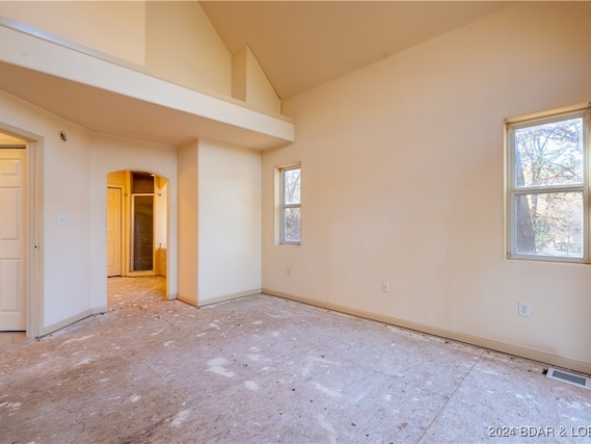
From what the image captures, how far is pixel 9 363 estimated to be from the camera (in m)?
2.63

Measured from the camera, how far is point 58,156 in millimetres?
3421

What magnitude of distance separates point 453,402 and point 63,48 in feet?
13.1

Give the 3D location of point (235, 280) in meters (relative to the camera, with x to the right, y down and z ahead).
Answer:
(-0.95, 0.92, 4.77)

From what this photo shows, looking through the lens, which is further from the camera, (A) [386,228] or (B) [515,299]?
(A) [386,228]

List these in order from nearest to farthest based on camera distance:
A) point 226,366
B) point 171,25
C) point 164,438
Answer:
1. point 164,438
2. point 226,366
3. point 171,25

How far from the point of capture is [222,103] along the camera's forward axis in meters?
3.63

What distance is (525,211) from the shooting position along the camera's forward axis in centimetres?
270

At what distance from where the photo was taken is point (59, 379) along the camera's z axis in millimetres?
2366

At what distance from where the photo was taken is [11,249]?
3395 mm

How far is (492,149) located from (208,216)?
3.58m

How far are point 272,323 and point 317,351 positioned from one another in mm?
919

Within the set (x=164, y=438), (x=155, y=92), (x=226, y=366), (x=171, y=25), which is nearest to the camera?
(x=164, y=438)

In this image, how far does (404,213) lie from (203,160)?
2835mm

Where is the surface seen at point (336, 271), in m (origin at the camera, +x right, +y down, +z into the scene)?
(0.56, 0.69, 4.10)

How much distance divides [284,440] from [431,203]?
2.56 meters

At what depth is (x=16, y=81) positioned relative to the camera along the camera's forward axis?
2.57 metres

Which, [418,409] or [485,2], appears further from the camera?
[485,2]

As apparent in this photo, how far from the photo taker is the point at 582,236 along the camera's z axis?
7.92 feet

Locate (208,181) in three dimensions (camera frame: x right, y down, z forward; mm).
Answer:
(-1261, -586, 4396)

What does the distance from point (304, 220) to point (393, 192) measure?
57.5 inches

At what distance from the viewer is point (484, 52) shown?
2.84m

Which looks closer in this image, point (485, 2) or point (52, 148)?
point (485, 2)
